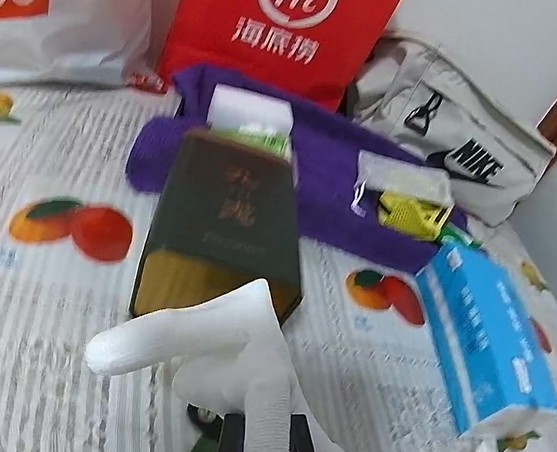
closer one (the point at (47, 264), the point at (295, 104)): the point at (47, 264)
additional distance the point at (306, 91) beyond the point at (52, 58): 0.166 m
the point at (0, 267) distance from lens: 0.192 m
